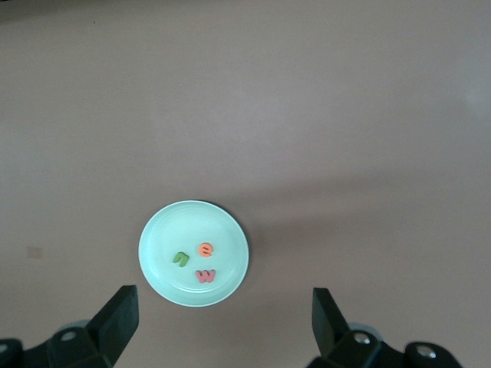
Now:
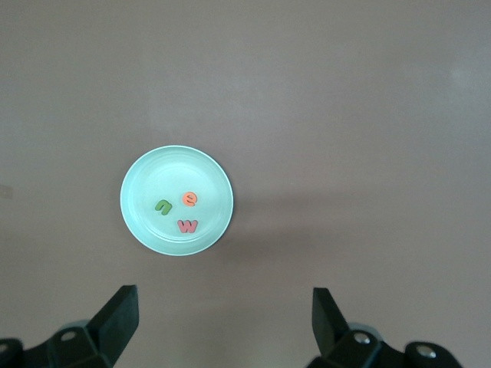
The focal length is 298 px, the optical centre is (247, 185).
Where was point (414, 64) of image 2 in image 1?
[424, 96]
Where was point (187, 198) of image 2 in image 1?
[203, 249]
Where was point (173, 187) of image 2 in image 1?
[189, 239]
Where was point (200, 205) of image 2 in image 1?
[217, 254]
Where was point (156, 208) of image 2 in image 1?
[174, 260]
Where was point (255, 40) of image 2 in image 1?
[257, 89]
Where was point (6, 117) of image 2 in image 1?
[31, 184]
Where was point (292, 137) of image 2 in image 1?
[303, 181]
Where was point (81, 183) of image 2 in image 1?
[102, 240]
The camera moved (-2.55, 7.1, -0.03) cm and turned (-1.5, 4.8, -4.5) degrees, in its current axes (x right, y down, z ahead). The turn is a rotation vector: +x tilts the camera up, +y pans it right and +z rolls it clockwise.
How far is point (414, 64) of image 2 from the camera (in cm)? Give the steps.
Match in image 1: (424, 96)
Lens distortion: small
With the camera's turn undone = (424, 96) rotated by (1.5, -4.8, 4.5) degrees = (399, 104)
Parallax in y = 104 - 64 = 40 px
Pixels from centre = 104 - 185 = -81 px
Depth = (focal length * move down - pixels from centre * move ahead) / parallax = (298 * 7.1 - (-81) * (-0.03)) / 40 = (2115.8 - 2.43) / 40 = 2113.37 / 40 = 52.8 cm
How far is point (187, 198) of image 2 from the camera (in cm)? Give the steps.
Match in image 1: (203, 249)
Lens distortion: small
With the camera's turn undone = (203, 249) rotated by (1.5, -4.8, 4.5) degrees = (173, 237)
Parallax in y = 237 - 198 = 39 px
Pixels from centre = 237 - 185 = 52 px
Depth = (focal length * move down - pixels from centre * move ahead) / parallax = (298 * 7.1 - 52 * (-0.03)) / 39 = (2115.8 - (-1.56)) / 39 = 2117.36 / 39 = 54.3 cm
